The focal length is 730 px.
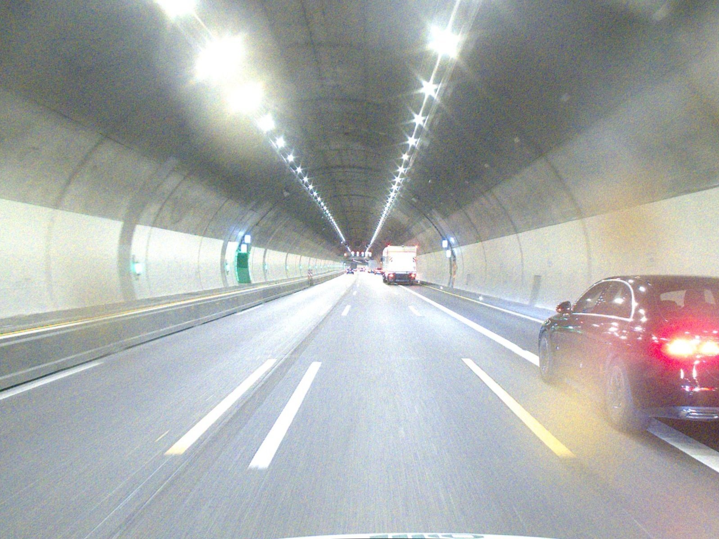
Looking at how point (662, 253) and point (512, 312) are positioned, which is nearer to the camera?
point (662, 253)

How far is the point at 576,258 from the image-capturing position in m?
24.1

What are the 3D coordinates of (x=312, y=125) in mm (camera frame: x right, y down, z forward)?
(-2245, -6632, 35115)

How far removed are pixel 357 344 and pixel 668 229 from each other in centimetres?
774

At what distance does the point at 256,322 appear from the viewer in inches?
772

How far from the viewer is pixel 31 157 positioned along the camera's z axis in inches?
782

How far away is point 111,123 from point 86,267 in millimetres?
5668

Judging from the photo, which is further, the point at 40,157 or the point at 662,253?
the point at 40,157

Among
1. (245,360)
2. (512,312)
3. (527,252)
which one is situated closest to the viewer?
(245,360)

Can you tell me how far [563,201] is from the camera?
2373 centimetres

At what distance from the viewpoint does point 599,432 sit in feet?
22.5

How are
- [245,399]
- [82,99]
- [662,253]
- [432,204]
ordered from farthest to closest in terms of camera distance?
[432,204]
[82,99]
[662,253]
[245,399]

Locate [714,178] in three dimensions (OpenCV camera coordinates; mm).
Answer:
(6814, -1654, 13648)

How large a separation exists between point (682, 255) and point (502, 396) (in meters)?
9.09

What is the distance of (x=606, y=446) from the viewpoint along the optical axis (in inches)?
250

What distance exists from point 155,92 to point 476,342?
1315cm

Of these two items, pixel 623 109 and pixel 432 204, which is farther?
pixel 432 204

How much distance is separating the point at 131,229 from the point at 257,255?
3452cm

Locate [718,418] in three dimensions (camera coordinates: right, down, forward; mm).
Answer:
(2689, 1068, 5337)

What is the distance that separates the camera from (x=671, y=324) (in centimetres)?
616

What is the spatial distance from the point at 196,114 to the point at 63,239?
649 centimetres

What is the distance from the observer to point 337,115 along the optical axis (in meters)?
33.2

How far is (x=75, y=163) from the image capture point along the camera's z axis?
22363 millimetres
